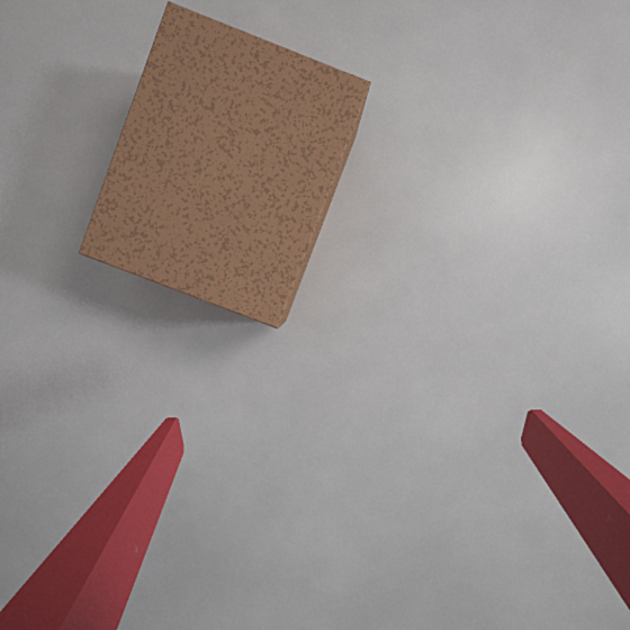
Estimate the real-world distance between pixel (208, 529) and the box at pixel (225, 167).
19.9 centimetres.
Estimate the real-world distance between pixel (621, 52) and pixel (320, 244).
20.0 centimetres.
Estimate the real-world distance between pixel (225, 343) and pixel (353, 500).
11.8 centimetres.
